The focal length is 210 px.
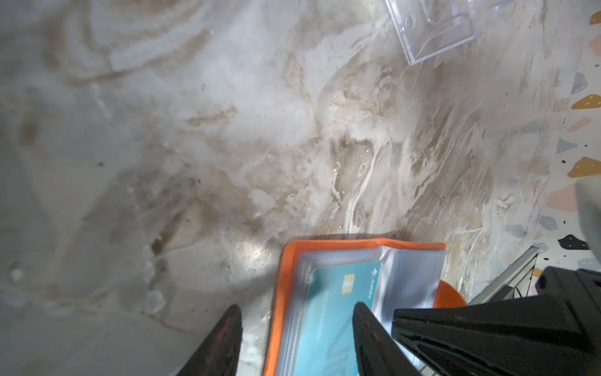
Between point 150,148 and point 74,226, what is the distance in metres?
0.03

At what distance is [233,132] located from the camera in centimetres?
8.3

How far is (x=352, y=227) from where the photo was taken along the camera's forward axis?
5.10 inches

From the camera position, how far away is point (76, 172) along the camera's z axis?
6.1cm

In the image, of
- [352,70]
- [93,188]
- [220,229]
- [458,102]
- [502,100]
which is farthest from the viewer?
[502,100]

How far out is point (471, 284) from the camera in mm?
275

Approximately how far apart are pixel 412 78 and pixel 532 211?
18.09 inches

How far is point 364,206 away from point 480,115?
6.57 inches

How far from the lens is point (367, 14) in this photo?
10.7 cm

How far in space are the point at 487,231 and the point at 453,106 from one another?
0.632 feet

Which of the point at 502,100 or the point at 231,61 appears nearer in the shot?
the point at 231,61

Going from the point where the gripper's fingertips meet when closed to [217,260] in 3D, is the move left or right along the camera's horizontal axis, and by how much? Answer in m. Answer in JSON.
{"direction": "left", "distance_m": 0.032}

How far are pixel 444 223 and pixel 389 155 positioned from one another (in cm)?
11.1

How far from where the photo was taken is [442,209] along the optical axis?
0.626ft

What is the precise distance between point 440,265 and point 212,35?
0.700 feet

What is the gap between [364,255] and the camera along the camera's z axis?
128 millimetres

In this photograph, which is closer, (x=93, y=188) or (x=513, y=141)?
(x=93, y=188)

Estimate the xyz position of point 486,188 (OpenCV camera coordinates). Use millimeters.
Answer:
(219, -10, 243)

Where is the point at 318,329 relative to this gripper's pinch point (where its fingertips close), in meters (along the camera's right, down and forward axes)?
(0.013, 0.017, 0.022)

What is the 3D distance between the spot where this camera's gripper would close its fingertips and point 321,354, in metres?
0.04

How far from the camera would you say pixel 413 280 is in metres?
0.16

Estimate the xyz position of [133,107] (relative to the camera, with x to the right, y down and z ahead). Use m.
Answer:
(-0.051, -0.026, 0.066)

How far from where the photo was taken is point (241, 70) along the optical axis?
80 millimetres

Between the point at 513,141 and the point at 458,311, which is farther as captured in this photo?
the point at 513,141

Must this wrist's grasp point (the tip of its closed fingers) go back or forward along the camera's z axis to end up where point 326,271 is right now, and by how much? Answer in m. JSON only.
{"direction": "forward", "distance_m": 0.018}

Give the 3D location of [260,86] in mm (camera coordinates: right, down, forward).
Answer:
(-14, -42, 85)

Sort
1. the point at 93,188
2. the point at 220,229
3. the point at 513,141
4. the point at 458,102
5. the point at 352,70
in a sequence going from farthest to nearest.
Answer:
the point at 513,141 > the point at 458,102 > the point at 352,70 > the point at 220,229 > the point at 93,188
